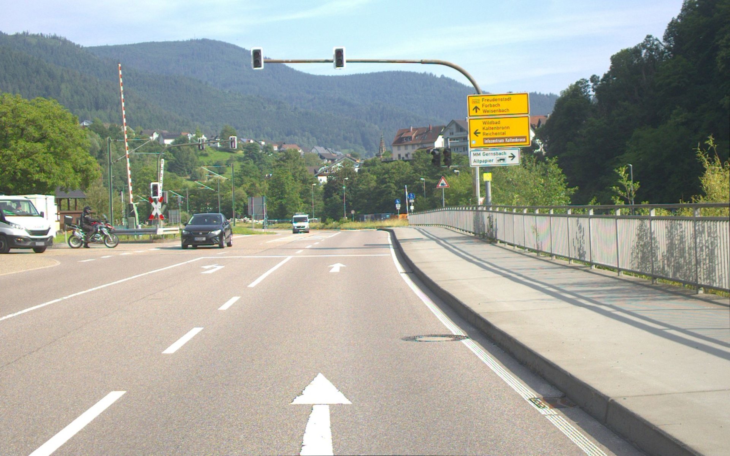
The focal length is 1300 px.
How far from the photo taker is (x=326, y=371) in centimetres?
1244

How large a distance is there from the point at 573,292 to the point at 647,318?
4.97 meters

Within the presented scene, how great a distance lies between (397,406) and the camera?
1033 centimetres

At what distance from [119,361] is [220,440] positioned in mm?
4702

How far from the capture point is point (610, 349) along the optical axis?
12.4 meters

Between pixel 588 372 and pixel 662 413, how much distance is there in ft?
6.91

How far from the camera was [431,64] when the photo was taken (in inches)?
1852

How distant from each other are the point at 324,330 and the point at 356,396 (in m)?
6.09

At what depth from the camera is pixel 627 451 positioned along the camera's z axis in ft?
27.3

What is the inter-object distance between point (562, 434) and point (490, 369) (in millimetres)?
3562

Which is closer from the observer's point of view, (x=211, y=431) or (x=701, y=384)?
(x=211, y=431)

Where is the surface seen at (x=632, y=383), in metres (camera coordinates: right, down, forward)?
(2.09, 1.23, 10.11)

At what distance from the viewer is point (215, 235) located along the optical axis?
2078 inches

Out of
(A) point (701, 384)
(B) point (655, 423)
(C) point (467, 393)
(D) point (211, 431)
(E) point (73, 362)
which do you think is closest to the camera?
(B) point (655, 423)

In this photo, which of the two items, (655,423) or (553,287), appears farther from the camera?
(553,287)

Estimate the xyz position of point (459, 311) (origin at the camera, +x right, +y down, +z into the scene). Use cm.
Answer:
(148, 133, 1987)

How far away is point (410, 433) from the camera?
9079 millimetres

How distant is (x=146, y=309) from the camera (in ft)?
67.1

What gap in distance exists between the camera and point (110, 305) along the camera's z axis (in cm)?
2137

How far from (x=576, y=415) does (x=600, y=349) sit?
8.87 feet

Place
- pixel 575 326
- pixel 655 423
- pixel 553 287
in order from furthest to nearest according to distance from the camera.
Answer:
pixel 553 287 → pixel 575 326 → pixel 655 423

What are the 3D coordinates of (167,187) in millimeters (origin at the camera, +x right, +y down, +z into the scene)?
(-10121, -1873, 67468)

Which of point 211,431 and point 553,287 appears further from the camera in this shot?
point 553,287
